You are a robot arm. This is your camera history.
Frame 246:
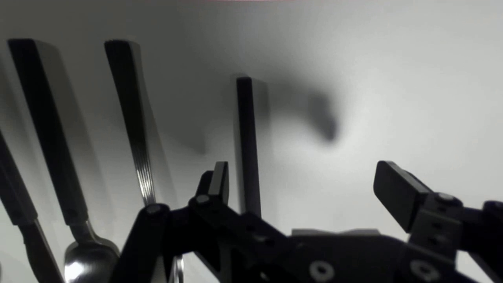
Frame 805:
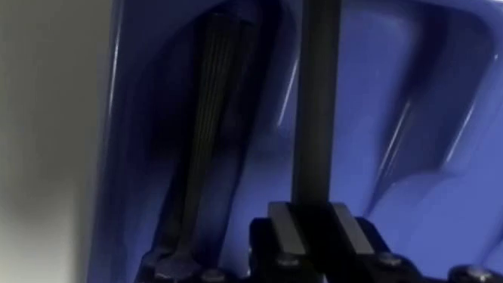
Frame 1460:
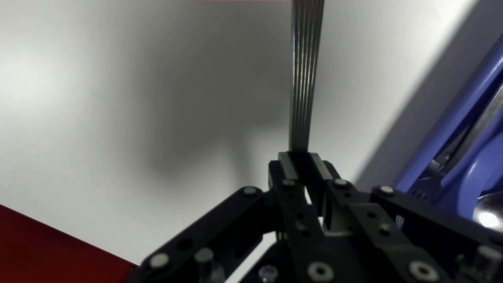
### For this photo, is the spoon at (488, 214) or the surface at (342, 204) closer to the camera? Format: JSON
{"answer": "surface at (342, 204)"}

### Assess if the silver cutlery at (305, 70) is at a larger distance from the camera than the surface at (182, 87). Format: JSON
{"answer": false}

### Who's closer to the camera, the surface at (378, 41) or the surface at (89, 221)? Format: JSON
{"answer": "surface at (378, 41)"}

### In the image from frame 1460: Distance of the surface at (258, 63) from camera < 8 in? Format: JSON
{"answer": false}

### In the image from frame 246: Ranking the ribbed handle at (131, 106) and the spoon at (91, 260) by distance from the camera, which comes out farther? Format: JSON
{"answer": "spoon"}

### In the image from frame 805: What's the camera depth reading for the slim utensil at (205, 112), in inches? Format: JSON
{"answer_in": 9.6}

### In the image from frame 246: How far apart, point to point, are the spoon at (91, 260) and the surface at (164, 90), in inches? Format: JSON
{"answer_in": 5.2}

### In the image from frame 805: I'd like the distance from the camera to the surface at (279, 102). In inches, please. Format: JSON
{"answer_in": 9.2}

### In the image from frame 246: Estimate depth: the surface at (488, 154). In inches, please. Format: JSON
{"answer_in": 8.2}

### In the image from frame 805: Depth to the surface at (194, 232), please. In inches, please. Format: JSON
{"answer_in": 10.8}

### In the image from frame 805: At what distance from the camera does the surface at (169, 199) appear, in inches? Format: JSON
{"answer_in": 10.6}

